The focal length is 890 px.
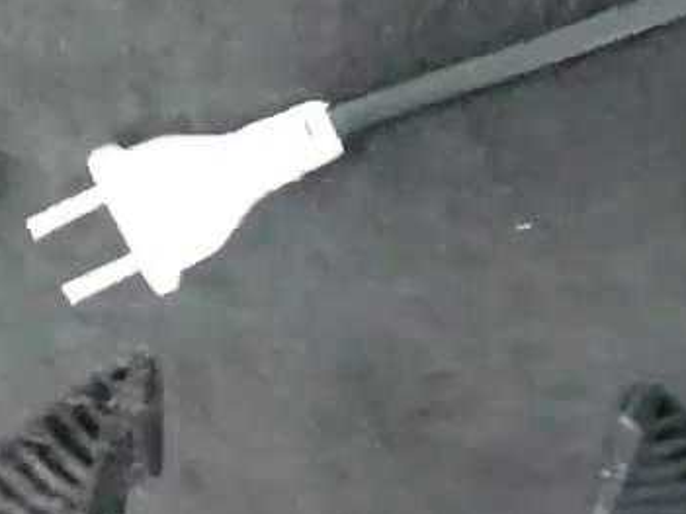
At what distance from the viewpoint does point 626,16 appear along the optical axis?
0.140 m

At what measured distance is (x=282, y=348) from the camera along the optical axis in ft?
0.531

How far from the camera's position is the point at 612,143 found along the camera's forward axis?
5.80 inches

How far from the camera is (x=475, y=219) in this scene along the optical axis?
6.00 inches

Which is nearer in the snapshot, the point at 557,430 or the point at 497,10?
the point at 497,10

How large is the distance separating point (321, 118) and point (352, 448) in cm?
6.5

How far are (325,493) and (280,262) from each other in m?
0.049

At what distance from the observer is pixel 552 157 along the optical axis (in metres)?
0.148

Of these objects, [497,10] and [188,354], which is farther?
[188,354]

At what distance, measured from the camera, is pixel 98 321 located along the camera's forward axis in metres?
0.160

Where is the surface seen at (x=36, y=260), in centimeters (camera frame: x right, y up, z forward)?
(-5.5, -0.1, 15.5)

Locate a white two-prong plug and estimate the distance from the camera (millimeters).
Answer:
[194, 188], 145 millimeters

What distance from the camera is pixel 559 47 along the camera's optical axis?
14.2 centimetres

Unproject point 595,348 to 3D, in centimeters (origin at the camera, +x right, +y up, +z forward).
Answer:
(4.3, -1.6, 16.1)

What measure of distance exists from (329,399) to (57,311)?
53 millimetres

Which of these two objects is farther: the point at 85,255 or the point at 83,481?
the point at 85,255

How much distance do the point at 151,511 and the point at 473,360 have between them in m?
0.071

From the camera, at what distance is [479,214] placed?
0.152m
